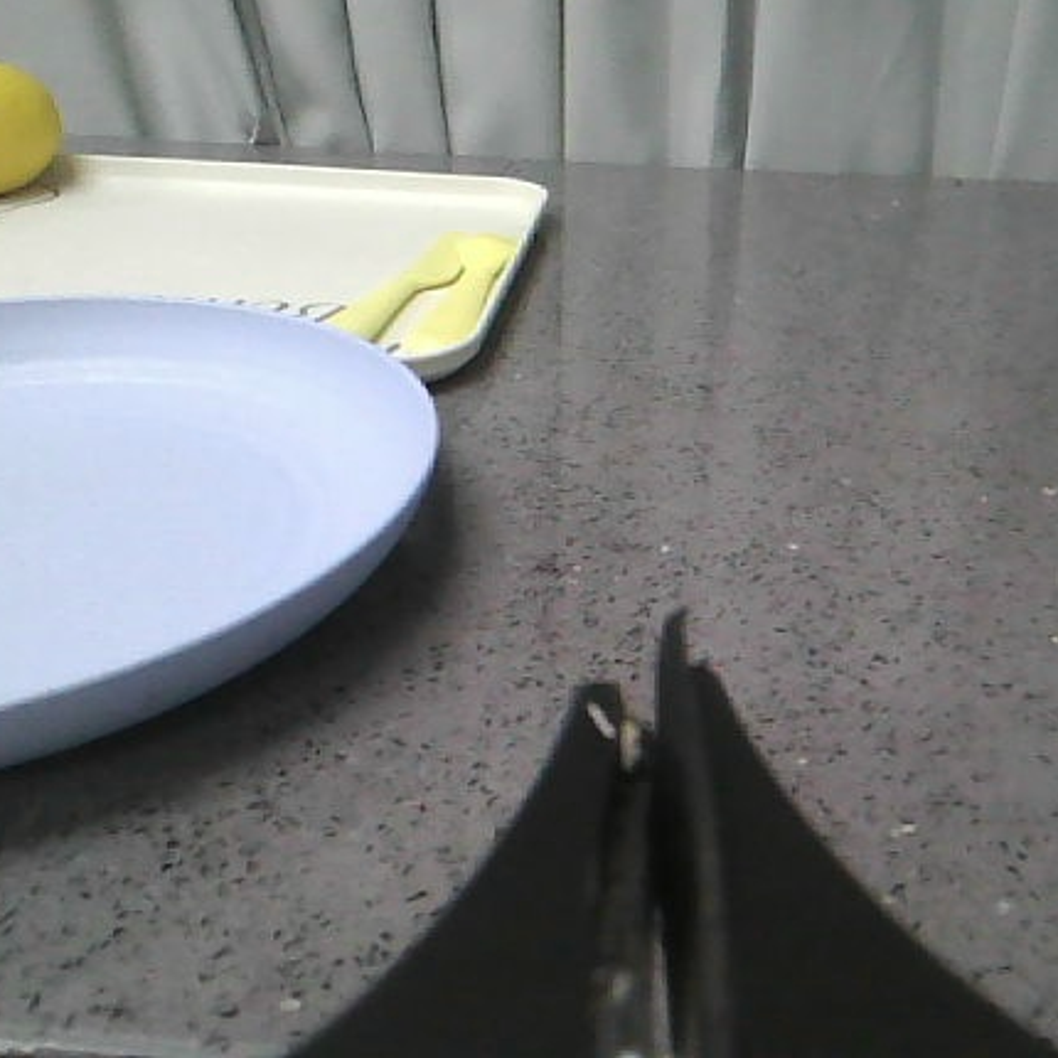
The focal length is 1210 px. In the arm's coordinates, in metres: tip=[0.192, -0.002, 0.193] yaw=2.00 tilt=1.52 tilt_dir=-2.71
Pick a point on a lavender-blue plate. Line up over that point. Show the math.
Lavender-blue plate: pixel (70, 517)
Where the gripper would land: below the picture
Error right in the picture ≈ -0.151 m
Error up in the picture ≈ 0.190 m
Picture right, in the arm's axes = (cos(yaw), sin(yaw)) = (cos(2.00), sin(2.00)) = (-0.416, 0.909)
Picture up, in the arm's axes = (-sin(yaw), cos(yaw)) = (-0.909, -0.416)
Move = error right * picture right + error up * picture up = -0.151 * (-0.416, 0.909) + 0.190 * (-0.909, -0.416) = (-0.110, -0.216) m
New position = tip + move = (0.192, -0.002) + (-0.110, -0.216) = (0.082, -0.218) m
Length of the move = sqrt((-0.110)^2 + (-0.216)^2) = 0.242 m
Already lined up (within 0.02 m)? 0.242 >= 0.02, so no
